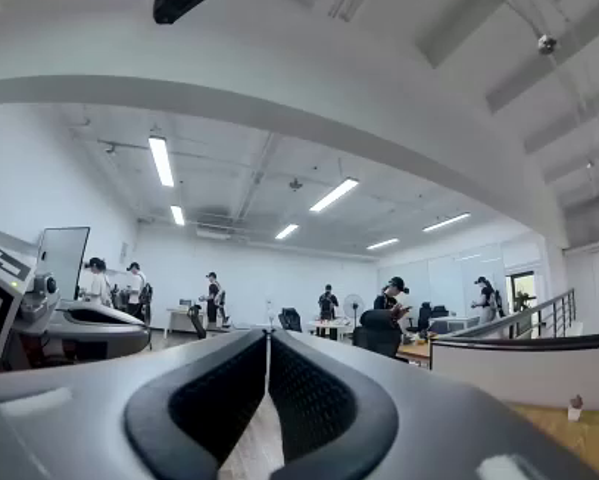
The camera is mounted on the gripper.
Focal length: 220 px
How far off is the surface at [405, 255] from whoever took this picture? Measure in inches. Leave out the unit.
265.5
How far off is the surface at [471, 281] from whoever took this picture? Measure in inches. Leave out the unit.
195.4
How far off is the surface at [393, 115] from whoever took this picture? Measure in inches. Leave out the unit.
53.7
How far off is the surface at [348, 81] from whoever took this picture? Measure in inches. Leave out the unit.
50.0
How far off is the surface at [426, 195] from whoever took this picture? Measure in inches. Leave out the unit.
207.0
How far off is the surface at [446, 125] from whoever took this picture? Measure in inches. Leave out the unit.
67.0
